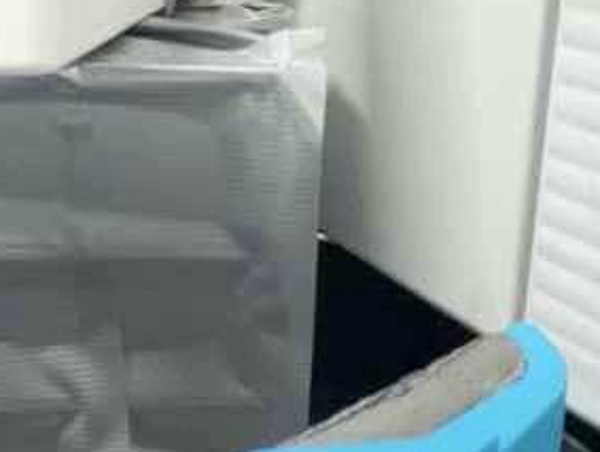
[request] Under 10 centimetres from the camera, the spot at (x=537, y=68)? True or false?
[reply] False
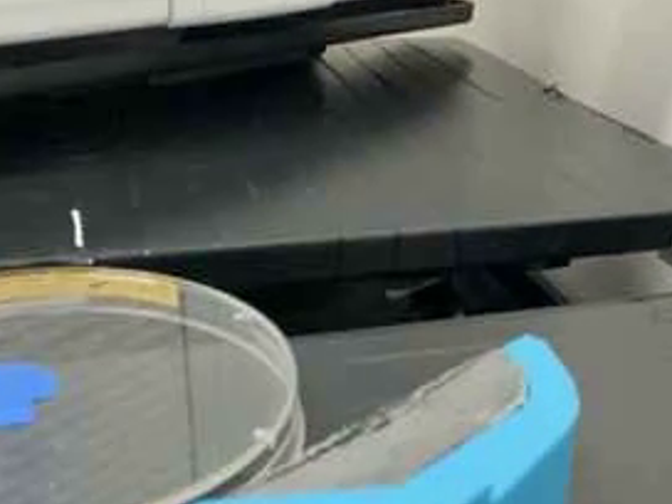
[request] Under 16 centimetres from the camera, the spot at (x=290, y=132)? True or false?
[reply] False
